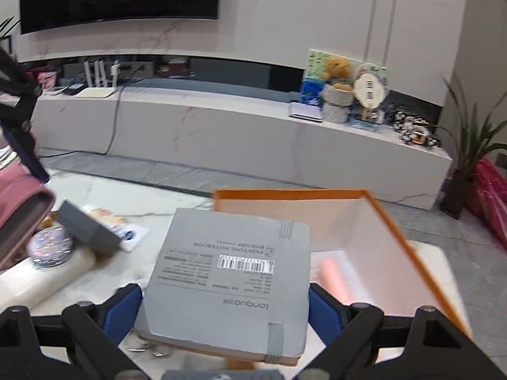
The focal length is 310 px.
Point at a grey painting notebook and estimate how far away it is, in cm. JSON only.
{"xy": [232, 279], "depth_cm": 13.7}
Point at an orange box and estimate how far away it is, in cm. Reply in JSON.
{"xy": [400, 260], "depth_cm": 32.1}
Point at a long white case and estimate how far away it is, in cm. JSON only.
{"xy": [30, 288], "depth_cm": 32.8}
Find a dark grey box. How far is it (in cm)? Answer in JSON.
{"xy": [88, 227], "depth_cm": 36.5}
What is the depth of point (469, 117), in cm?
118.2
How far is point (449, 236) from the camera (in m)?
1.179
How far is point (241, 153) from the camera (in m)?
1.391
